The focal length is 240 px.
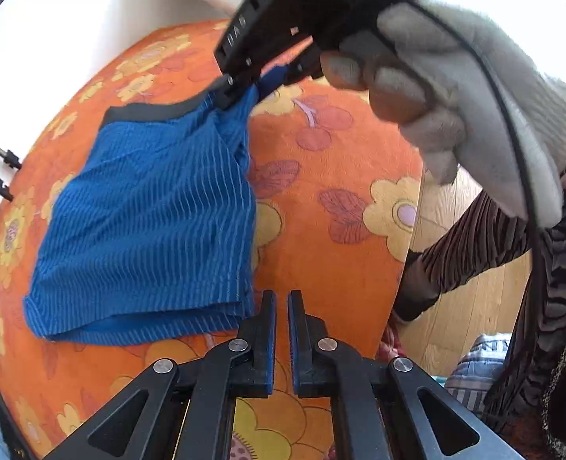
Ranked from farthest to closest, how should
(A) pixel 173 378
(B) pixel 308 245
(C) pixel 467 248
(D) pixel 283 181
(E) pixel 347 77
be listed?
1. (C) pixel 467 248
2. (D) pixel 283 181
3. (B) pixel 308 245
4. (E) pixel 347 77
5. (A) pixel 173 378

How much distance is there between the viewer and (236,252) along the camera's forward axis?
139 millimetres

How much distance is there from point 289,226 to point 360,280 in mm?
57

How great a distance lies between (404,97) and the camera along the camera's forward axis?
0.092 m

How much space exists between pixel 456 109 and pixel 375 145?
0.356ft

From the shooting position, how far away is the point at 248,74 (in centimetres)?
14.4

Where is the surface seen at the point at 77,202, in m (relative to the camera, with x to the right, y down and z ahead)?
(-0.182, -0.026, 0.157)

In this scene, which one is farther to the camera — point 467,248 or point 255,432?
point 467,248

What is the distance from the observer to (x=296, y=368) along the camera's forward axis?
0.073 m

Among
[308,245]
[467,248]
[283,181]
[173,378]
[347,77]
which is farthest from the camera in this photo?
[467,248]

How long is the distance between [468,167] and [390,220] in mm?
74

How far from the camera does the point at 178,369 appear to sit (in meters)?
0.066

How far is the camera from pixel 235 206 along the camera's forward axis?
5.92 inches

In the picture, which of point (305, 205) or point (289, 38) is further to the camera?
point (305, 205)

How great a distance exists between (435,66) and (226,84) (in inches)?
5.55

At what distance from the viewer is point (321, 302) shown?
13.9 cm

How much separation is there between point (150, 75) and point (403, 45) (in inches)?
14.42

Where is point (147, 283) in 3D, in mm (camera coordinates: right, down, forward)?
(-90, 35, 140)

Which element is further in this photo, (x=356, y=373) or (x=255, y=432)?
(x=255, y=432)

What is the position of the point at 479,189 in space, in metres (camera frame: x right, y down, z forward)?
(0.634, -0.135, 0.584)

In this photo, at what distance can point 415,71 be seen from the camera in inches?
3.23

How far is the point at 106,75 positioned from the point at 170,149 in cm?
41.4

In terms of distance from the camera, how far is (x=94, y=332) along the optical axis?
13.3 cm
